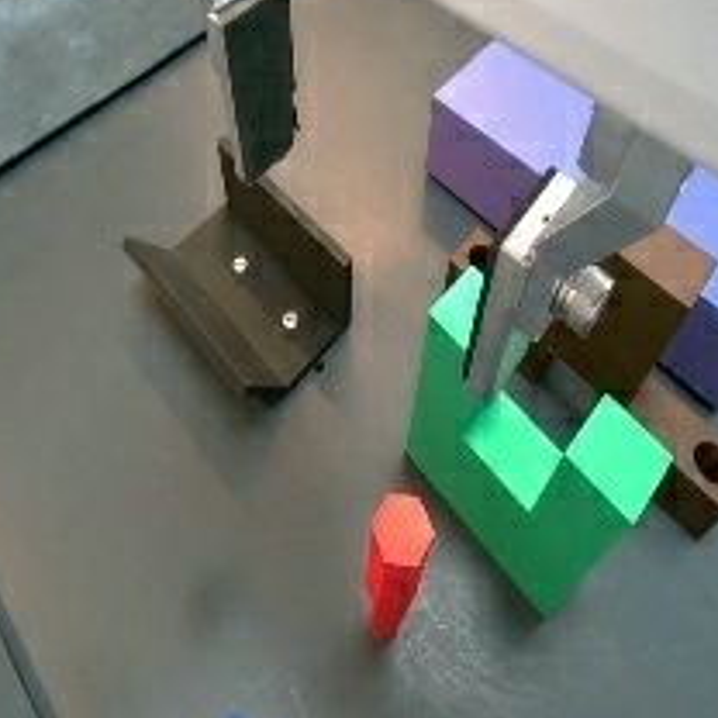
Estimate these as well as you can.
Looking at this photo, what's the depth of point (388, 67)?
It's 47.3 centimetres away.
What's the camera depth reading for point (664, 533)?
Looks like 30.1 centimetres.
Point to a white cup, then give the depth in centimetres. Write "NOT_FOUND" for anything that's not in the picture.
NOT_FOUND
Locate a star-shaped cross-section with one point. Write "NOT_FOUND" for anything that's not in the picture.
NOT_FOUND
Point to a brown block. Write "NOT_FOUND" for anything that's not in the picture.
(643, 302)
